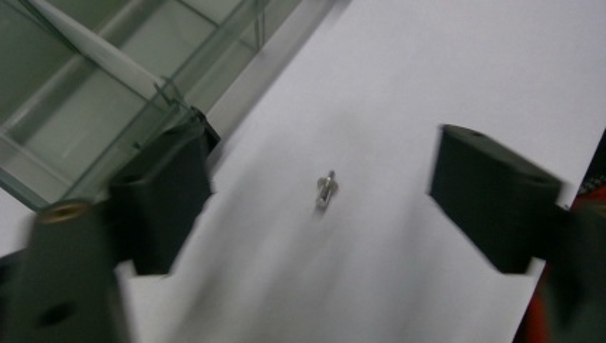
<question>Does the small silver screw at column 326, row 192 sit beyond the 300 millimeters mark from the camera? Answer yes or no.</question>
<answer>no</answer>
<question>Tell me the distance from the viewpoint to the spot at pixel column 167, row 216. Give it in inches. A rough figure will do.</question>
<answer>3 inches</answer>
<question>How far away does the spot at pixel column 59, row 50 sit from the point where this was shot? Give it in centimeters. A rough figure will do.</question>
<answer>13 centimeters</answer>
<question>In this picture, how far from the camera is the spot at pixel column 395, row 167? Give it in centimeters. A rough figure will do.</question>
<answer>14 centimeters</answer>
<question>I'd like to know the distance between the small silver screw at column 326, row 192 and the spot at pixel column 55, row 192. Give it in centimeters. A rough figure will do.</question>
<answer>11 centimeters</answer>
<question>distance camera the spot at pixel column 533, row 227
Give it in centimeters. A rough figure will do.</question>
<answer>7 centimeters</answer>
